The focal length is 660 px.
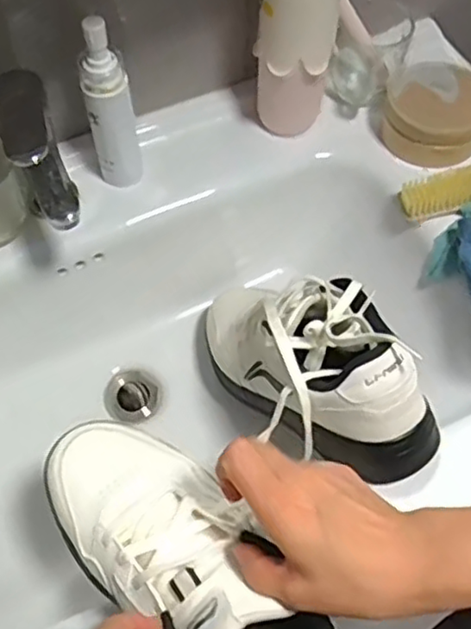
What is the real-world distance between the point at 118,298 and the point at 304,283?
0.701ft

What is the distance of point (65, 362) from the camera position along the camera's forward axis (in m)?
0.665

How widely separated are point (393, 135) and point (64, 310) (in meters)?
0.385

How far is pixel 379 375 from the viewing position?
47.5cm

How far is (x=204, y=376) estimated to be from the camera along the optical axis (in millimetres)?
699

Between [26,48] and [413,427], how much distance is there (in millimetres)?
515

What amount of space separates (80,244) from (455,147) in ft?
1.271

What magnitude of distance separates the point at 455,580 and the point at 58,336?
45.2cm

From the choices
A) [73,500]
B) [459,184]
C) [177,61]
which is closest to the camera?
[73,500]

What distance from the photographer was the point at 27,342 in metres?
0.650

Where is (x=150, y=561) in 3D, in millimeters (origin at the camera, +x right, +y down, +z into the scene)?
(-52, 152, 406)

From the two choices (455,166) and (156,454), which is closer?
(156,454)

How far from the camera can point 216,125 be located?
2.353 ft

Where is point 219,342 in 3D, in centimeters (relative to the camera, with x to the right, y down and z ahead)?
(-1.6, 2.7, 64.5)

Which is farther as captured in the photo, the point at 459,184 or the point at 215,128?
the point at 215,128

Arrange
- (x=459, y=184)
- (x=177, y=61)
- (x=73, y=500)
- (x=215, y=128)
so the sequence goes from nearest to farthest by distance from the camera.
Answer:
(x=73, y=500), (x=459, y=184), (x=215, y=128), (x=177, y=61)

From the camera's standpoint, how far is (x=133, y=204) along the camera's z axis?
0.672m

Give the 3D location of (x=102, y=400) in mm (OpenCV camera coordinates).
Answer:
(-138, 89, 678)

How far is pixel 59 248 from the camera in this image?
2.105ft

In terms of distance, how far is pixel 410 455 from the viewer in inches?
20.74

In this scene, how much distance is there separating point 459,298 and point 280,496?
35.9 cm

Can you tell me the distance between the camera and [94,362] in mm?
677

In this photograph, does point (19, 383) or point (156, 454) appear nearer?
point (156, 454)
